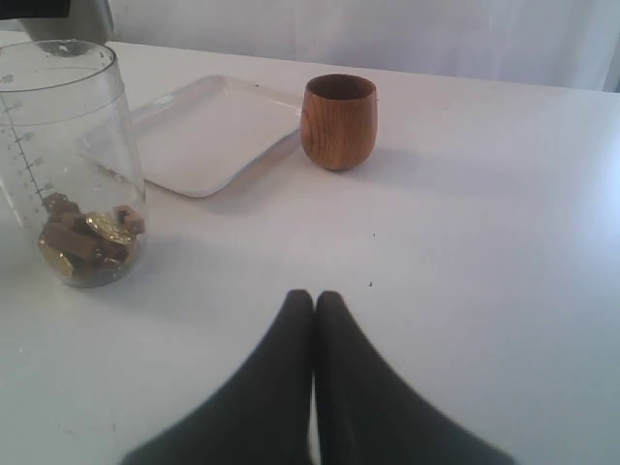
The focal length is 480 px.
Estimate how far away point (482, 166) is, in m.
0.49
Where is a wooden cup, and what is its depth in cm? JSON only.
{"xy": [338, 122], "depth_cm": 43.4}
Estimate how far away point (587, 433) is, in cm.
25.7
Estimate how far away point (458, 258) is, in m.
0.37
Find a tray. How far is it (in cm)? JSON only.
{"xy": [213, 135], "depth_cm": 52.6}
